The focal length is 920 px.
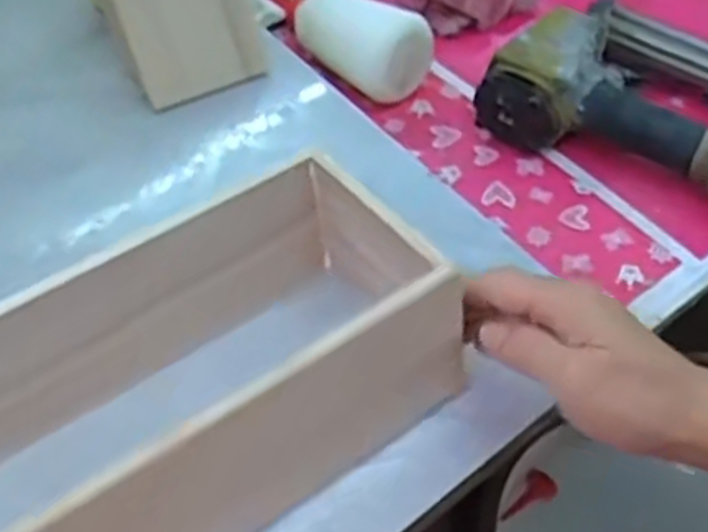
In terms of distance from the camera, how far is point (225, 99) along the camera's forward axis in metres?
0.638

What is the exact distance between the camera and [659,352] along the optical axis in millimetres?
395

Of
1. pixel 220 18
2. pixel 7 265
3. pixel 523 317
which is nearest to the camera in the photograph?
pixel 523 317

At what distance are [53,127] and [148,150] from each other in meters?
0.069

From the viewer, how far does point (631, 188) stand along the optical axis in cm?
60.0

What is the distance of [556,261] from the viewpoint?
1.860 feet

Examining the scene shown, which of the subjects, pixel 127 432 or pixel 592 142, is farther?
pixel 592 142

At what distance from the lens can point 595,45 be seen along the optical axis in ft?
2.060

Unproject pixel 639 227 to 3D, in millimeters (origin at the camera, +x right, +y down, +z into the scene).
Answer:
(185, -25, 586)

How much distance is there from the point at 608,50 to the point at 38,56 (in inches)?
16.41

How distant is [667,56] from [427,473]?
14.51 inches

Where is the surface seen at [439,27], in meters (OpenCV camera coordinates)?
(0.067, -0.188, 0.715)

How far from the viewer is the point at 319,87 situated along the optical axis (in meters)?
0.649

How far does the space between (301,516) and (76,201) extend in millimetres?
266

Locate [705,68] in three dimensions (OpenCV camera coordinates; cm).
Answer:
(25.3, -14.2, 64.5)

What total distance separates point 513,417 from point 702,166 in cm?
21.2

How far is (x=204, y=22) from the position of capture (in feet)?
2.077

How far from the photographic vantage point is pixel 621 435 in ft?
1.299

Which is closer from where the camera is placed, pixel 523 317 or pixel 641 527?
pixel 523 317

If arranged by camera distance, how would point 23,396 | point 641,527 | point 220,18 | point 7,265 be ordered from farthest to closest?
point 641,527, point 220,18, point 7,265, point 23,396

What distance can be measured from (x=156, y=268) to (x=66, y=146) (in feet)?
0.547

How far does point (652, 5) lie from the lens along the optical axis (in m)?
0.744

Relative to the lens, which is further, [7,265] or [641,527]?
[641,527]
